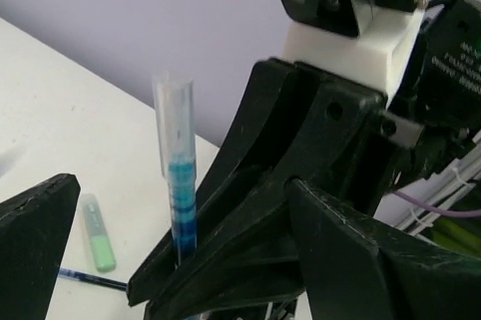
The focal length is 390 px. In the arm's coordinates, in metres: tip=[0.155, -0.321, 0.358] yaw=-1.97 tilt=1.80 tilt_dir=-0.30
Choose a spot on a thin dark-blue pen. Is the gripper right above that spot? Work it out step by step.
Thin dark-blue pen: at (92, 279)
Where the gripper would land: below the picture
Error right in the picture ≈ 0.007 m
Error up in the picture ≈ 0.169 m
Picture right, in the arm's axes = (cos(yaw), sin(yaw)) = (cos(-1.97), sin(-1.97)) = (-0.389, -0.921)
Picture up, in the arm's axes = (-sin(yaw), cos(yaw)) = (0.921, -0.389)
Move = error right × picture right + error up × picture up = 0.007 × (-0.389, -0.921) + 0.169 × (0.921, -0.389) = (0.153, -0.072) m
New position = tip + move = (0.155, -0.321) + (0.153, -0.072) = (0.308, -0.393) m
Length of the move = √(0.153² + (-0.072)²) = 0.169 m
Lined up (within 0.02 m)? 0.169 ≥ 0.02, so no
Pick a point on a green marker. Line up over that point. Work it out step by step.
Green marker: at (99, 234)
Where the gripper would land: below the picture
Error right in the picture ≈ 0.000 m
Error up in the picture ≈ 0.227 m
Picture right, in the arm's axes = (cos(yaw), sin(yaw)) = (cos(-1.97), sin(-1.97)) = (-0.389, -0.921)
Picture up, in the arm's axes = (-sin(yaw), cos(yaw)) = (0.921, -0.389)
Move = error right × picture right + error up × picture up = 0.000 × (-0.389, -0.921) + 0.227 × (0.921, -0.389) = (0.209, -0.088) m
New position = tip + move = (0.155, -0.321) + (0.209, -0.088) = (0.364, -0.409) m
Length of the move = √(0.209² + (-0.088)²) = 0.227 m
Lined up already (within 0.02 m)? 0.227 ≥ 0.02, so no
